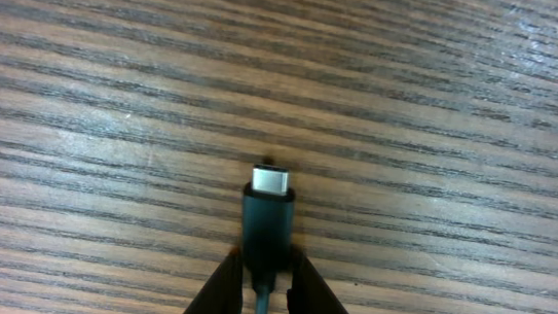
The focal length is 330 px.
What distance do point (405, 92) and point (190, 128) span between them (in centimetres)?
4.7

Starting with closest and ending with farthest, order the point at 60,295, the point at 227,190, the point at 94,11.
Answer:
the point at 94,11
the point at 227,190
the point at 60,295

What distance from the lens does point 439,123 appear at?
2.92 inches

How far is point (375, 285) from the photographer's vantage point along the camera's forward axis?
0.10 meters

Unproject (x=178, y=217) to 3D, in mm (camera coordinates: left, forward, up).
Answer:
(27, 87, -16)

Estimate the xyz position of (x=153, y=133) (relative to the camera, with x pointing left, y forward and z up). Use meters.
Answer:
(0.029, 0.075, 0.005)

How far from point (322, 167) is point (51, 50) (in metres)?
0.06

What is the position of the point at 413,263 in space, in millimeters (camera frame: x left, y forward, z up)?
(-38, 96, -30)

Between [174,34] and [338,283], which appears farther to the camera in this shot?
[338,283]

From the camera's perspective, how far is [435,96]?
0.07m

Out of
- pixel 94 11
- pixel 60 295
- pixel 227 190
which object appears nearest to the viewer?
pixel 94 11

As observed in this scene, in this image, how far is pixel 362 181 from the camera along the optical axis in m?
0.08

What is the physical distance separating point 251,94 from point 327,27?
20 mm

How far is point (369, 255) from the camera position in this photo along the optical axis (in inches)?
3.72

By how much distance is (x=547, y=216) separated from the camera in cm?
8.7

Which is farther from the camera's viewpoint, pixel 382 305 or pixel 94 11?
pixel 382 305

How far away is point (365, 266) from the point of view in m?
0.10

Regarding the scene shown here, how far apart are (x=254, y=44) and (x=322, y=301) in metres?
0.05

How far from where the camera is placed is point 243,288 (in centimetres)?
10.0

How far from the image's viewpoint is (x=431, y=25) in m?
0.06

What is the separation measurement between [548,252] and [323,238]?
0.06m

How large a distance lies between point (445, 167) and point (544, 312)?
0.07 m
